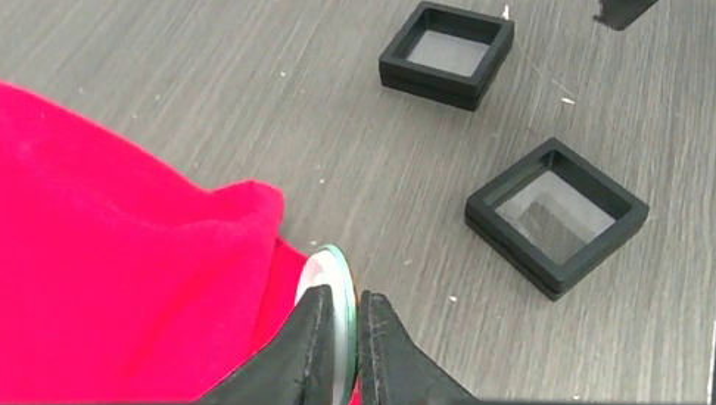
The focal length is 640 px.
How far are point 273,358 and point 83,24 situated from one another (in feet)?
1.650

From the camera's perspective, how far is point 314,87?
1.459ft

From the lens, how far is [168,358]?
267 mm

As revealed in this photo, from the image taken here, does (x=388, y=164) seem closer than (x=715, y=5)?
Yes

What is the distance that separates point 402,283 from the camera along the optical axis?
34.7 cm

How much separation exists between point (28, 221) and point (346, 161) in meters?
0.199

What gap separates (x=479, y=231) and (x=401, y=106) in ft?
0.370

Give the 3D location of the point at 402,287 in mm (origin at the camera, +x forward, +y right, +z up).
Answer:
(345, 24, -47)

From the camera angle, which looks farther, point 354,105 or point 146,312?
point 354,105

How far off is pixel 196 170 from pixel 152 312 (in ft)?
0.536

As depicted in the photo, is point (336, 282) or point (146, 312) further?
point (146, 312)

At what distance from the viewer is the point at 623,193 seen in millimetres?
340

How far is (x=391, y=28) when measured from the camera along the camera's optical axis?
471 millimetres

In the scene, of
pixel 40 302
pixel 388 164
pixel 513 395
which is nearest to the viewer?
pixel 40 302

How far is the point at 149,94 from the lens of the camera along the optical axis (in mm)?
461

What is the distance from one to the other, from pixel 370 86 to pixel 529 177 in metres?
0.131

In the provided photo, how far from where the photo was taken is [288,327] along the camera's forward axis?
4.47 inches

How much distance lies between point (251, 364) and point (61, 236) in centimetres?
18.7

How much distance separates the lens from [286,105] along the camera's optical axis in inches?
17.24

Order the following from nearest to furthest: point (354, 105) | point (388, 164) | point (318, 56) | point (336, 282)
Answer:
1. point (336, 282)
2. point (388, 164)
3. point (354, 105)
4. point (318, 56)

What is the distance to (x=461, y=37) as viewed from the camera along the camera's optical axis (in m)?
0.441

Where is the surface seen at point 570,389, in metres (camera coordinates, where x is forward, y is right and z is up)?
(0.303, 0.102, -0.090)

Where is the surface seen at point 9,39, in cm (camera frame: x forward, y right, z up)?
(52.2, -28.6, 13.4)
